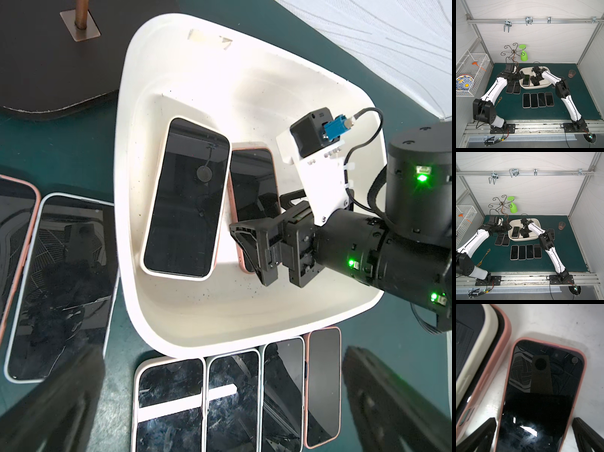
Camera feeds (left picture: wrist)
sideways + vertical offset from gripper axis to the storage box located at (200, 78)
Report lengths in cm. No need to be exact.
3 cm left; 9 cm up.
